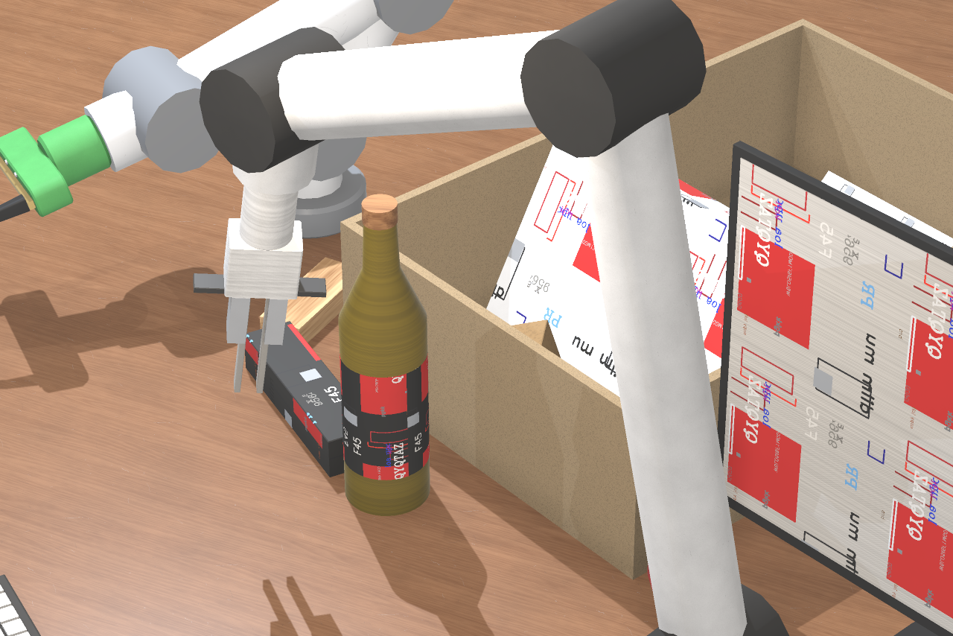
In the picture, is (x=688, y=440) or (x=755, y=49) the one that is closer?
(x=688, y=440)

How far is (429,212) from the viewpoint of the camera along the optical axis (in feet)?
8.593

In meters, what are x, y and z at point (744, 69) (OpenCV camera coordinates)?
(0.271, -0.251, 2.836)

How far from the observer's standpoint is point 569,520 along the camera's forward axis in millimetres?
2446

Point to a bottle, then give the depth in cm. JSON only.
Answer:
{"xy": [384, 375], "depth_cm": 239.1}

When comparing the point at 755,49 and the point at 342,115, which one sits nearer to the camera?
the point at 342,115

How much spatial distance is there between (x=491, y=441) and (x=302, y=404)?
18.1 centimetres

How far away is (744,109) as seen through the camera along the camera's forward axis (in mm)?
2864

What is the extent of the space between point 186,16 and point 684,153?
2.328ft

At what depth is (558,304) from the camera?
2.610 metres

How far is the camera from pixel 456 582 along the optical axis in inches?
94.50

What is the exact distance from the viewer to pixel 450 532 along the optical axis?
2.457 metres

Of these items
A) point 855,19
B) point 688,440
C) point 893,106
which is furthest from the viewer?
point 855,19

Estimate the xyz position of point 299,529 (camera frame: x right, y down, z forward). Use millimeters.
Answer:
(-155, 185, 2462)

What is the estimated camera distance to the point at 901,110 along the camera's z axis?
2.800m

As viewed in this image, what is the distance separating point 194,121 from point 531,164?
324mm

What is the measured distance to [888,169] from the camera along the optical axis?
284.7cm

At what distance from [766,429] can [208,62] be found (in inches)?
28.64
